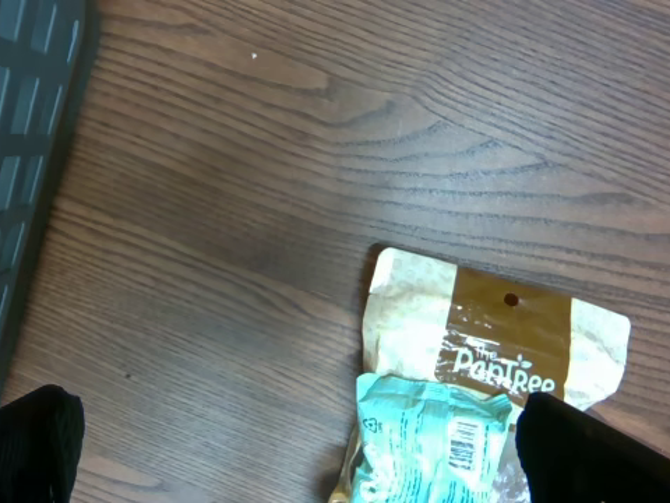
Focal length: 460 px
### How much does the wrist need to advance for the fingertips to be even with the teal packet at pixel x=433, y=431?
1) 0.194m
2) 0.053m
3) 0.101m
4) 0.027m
3

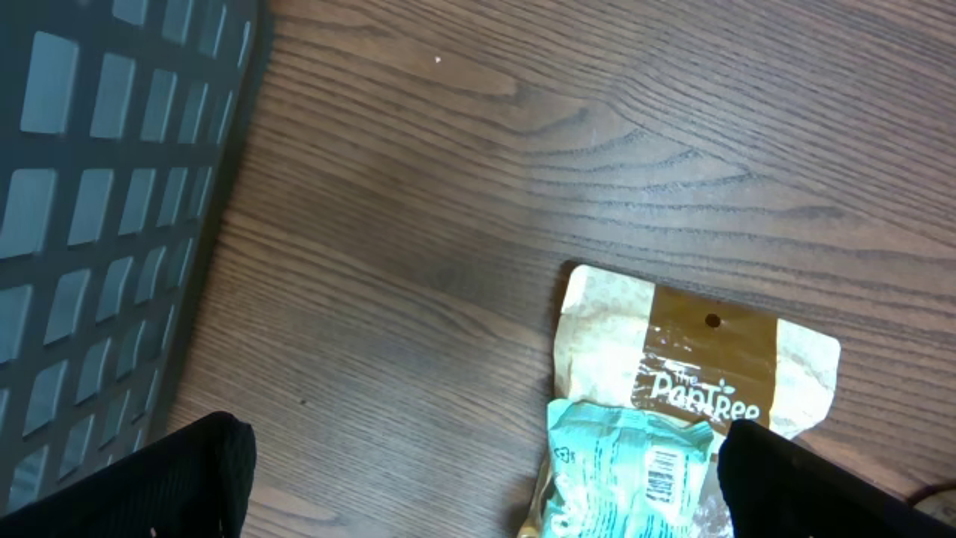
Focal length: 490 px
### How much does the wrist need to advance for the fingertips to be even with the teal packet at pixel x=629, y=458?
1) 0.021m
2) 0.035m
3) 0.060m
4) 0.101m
4

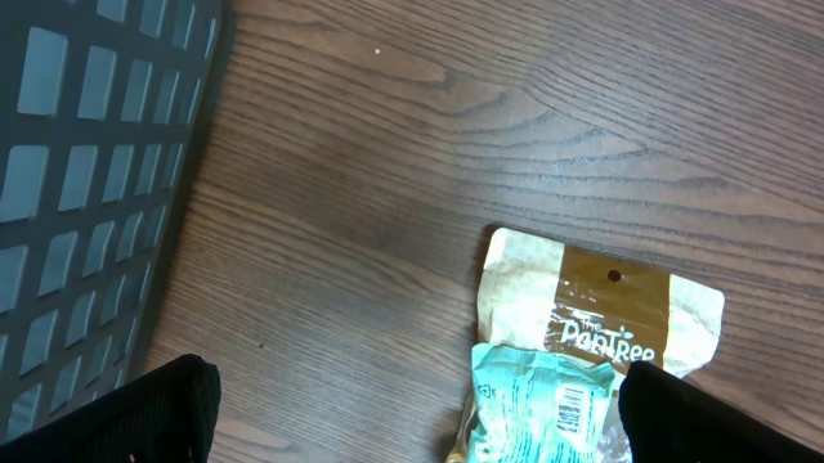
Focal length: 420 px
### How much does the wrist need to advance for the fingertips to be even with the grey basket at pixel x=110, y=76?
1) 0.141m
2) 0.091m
2

